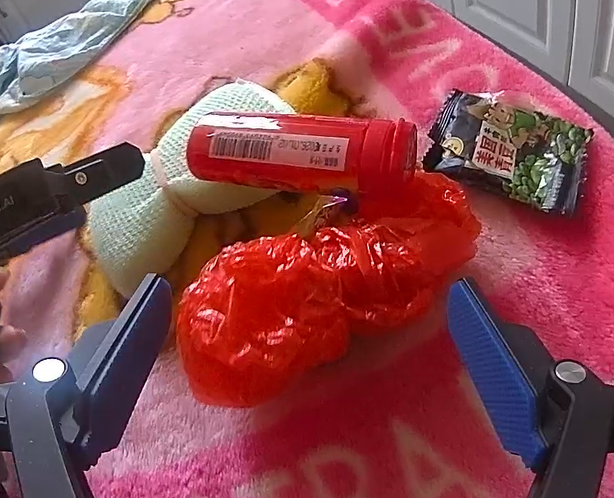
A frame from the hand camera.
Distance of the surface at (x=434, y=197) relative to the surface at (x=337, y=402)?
8.7 centimetres
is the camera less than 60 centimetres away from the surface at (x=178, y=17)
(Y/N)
Y
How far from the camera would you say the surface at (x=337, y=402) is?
16.2 centimetres
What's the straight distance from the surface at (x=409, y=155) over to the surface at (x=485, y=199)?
6.1 centimetres
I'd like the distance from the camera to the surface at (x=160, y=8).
42.8 centimetres
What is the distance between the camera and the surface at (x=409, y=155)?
14.9 centimetres
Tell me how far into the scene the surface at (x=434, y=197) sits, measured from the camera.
15.6 centimetres
